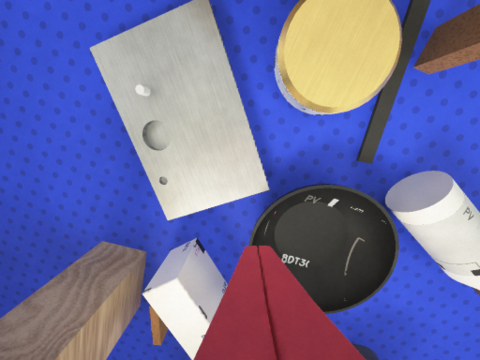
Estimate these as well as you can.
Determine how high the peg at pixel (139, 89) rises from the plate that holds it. 1.1 cm.
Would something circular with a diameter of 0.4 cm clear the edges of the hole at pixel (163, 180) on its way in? Yes.
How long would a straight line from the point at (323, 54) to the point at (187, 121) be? 11.4 cm.
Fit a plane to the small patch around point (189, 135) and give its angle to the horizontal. 0°.
